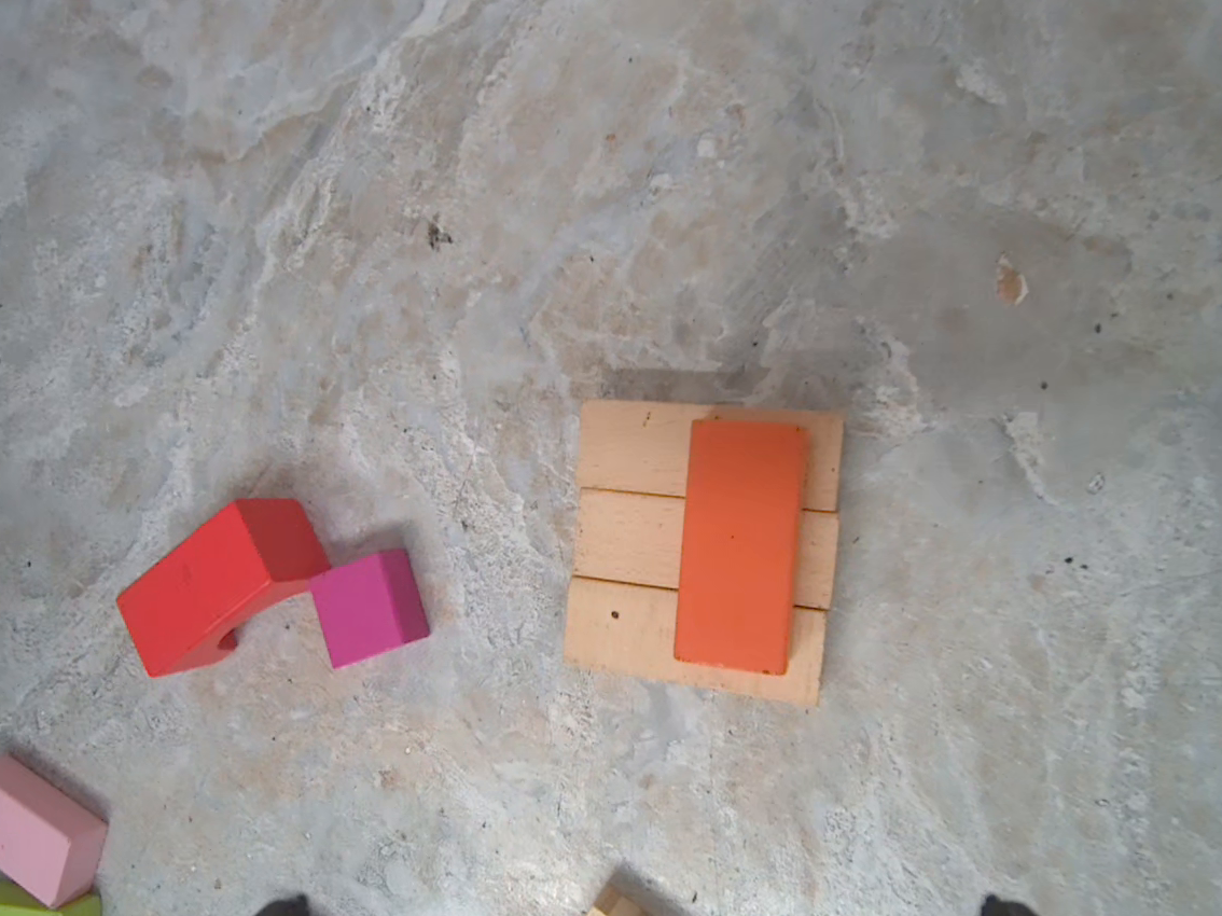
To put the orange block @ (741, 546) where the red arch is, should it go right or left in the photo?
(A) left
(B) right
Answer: A
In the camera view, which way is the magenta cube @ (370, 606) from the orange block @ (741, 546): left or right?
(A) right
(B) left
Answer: B
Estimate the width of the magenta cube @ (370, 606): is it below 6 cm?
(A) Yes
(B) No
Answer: A
